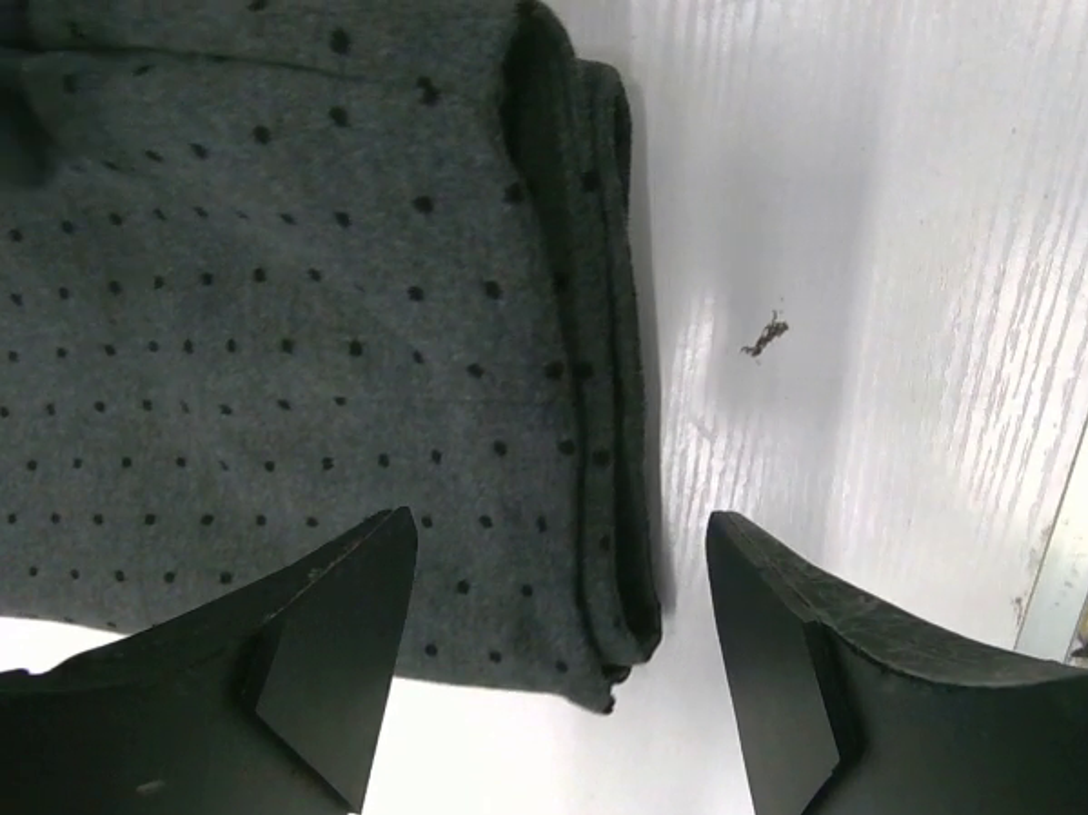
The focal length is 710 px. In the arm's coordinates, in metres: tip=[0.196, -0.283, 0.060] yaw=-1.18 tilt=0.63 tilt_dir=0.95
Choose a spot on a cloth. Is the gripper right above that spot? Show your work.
Cloth: pixel (316, 280)
Where the gripper would land: (608, 468)
Error right in the image ≈ -0.076 m
Error up in the image ≈ 0.043 m
Image right, in the arm's axes = (cos(yaw), sin(yaw)) = (cos(-1.18), sin(-1.18)) = (0.381, -0.925)
Image up, in the arm's axes = (-sin(yaw), cos(yaw)) = (0.925, 0.381)
Move = error right × image right + error up × image up = -0.076 × (0.381, -0.925) + 0.043 × (0.925, 0.381) = (0.011, 0.087) m
Target = tip + move = (0.196, -0.283) + (0.011, 0.087) = (0.207, -0.196) m
Length of the move = √(0.011² + 0.087²) = 0.088 m
Lined up (within 0.02 m)? 0.088 ≥ 0.02, so no
